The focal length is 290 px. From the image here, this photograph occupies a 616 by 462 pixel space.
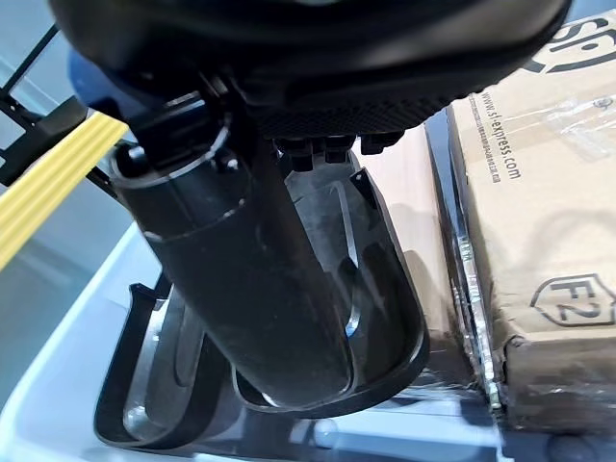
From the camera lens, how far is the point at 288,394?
0.083 metres

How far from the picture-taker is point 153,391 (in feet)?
0.900

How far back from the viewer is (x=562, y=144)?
0.166 m

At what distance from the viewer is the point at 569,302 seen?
0.374 ft

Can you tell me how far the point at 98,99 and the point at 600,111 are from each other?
243 mm

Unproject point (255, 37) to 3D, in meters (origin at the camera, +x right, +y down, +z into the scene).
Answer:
(-0.008, -0.029, 0.043)

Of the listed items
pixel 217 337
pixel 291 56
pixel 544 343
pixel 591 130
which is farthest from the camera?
pixel 591 130

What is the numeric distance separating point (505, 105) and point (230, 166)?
240mm

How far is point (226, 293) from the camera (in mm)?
62

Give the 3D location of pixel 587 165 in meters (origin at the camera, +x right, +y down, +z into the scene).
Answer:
(0.145, -0.039, 0.150)

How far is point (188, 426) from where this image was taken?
23.6 centimetres

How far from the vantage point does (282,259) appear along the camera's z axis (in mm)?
64

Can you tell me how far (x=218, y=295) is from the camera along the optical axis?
62 millimetres

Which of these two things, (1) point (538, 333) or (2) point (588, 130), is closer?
(1) point (538, 333)

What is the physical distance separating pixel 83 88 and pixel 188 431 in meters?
0.266

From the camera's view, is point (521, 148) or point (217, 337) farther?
point (521, 148)

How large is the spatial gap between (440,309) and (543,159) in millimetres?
107

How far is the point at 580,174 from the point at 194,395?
0.301m

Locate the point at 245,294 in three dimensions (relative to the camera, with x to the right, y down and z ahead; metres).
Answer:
(-0.013, 0.012, 0.063)

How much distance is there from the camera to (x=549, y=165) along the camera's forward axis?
0.532 feet

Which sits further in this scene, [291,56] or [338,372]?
[338,372]

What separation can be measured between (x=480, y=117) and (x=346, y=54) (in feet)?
0.729

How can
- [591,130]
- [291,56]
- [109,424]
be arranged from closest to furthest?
[291,56] → [591,130] → [109,424]
